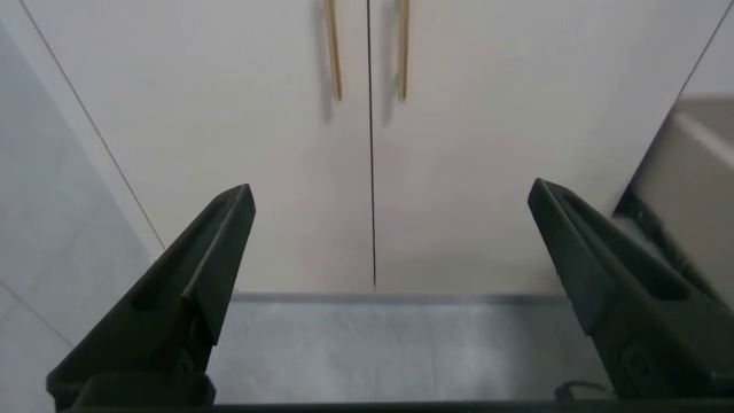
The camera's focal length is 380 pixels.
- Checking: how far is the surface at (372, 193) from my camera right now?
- Its depth is about 58.7 centimeters.
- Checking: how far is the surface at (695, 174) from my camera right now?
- Its depth is about 48.2 centimeters.
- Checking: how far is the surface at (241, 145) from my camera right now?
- Its depth is about 52.8 centimeters.
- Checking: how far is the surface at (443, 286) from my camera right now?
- Its depth is about 74.5 centimeters.
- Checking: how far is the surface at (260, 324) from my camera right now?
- Its depth is about 81.4 centimeters.
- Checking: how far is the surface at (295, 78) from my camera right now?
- Its depth is about 46.4 centimeters.
